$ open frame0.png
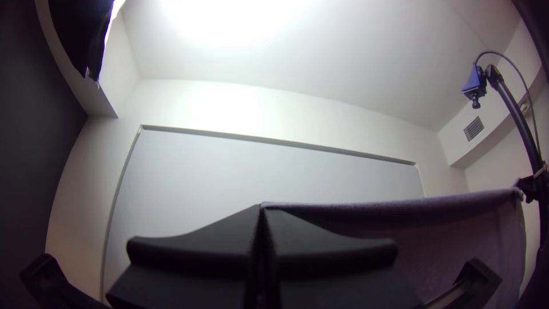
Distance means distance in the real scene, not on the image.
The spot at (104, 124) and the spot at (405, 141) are 212.6 centimetres apart.
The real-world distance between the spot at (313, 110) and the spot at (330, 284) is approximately 124.7 centimetres.
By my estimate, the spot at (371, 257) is 3.8 centimetres from the camera.
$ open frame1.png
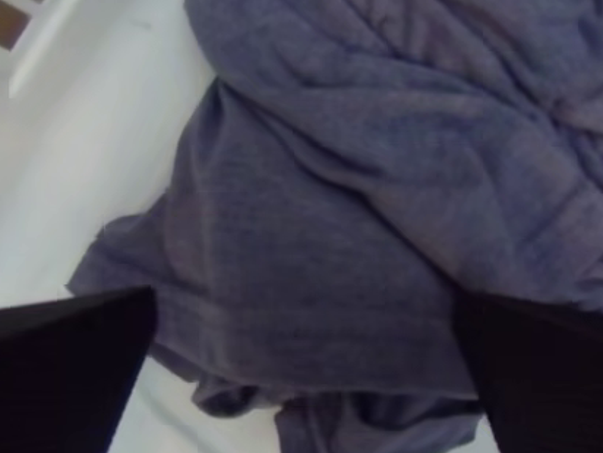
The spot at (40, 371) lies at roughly 6.6 centimetres from the camera.
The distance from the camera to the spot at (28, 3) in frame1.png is 14.7 centimetres.
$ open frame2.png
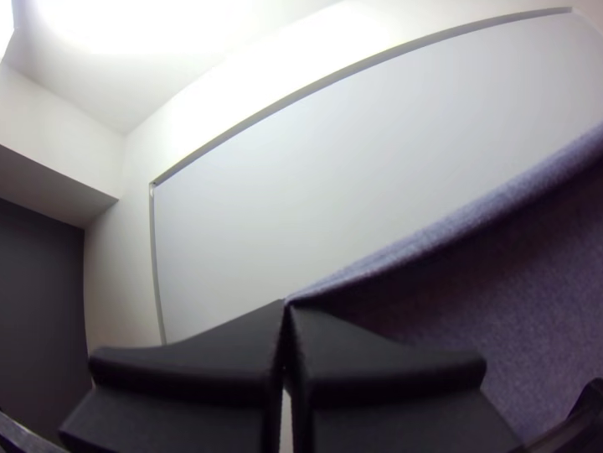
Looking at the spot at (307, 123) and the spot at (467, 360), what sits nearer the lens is the spot at (467, 360).
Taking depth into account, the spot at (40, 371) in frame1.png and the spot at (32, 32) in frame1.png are 14.4 centimetres apart.
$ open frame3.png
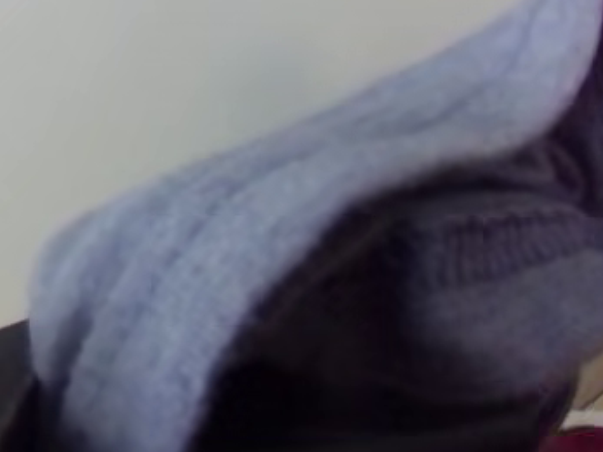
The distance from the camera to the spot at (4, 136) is 32.8 centimetres.
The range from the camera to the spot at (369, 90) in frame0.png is 113.7 centimetres.
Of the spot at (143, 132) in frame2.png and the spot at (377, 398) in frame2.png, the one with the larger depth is the spot at (143, 132) in frame2.png.
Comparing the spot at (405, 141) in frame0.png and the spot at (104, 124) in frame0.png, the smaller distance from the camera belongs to the spot at (104, 124) in frame0.png.
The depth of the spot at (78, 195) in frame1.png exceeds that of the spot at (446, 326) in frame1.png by 4.8 centimetres.
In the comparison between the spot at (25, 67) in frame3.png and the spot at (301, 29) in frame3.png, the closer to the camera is the spot at (25, 67) in frame3.png.
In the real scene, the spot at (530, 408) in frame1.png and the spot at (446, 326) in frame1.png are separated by 4.1 centimetres, point to point.
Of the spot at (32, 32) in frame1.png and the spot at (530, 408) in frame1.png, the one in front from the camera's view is the spot at (530, 408) in frame1.png.
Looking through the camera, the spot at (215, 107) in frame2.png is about 93.1 centimetres away.
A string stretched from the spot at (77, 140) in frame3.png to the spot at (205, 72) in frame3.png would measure 9.1 centimetres.
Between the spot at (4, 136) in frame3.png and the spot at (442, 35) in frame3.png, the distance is 30.5 centimetres.
